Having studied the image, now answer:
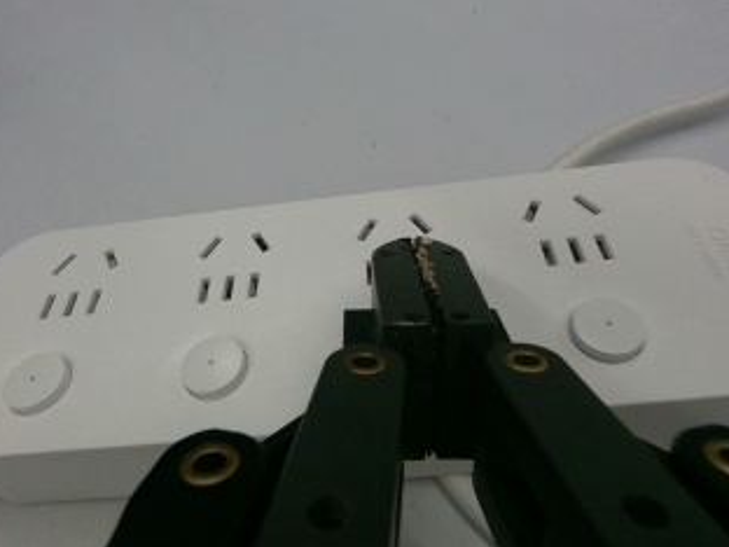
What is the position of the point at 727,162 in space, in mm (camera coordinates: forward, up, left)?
(195, 43, -141)

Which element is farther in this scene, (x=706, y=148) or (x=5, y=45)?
(x=5, y=45)

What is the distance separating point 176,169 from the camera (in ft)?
0.702

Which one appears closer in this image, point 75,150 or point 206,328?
point 206,328

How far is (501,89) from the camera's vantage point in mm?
239

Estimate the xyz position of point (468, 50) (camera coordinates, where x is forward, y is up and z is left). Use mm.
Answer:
(267, 118, -55)

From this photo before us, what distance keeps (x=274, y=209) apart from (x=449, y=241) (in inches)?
2.00

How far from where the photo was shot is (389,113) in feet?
0.762

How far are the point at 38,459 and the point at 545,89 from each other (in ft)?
0.776

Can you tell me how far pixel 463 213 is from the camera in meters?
0.131

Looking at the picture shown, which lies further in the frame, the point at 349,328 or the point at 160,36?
the point at 160,36

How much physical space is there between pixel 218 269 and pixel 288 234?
0.020 metres

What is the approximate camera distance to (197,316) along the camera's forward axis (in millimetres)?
118

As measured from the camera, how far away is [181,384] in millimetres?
106

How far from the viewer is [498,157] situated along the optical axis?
20.6 centimetres

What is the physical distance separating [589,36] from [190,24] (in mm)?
233

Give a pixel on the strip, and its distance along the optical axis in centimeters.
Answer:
(225, 335), 11.3 centimeters

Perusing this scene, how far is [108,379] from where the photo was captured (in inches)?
4.29
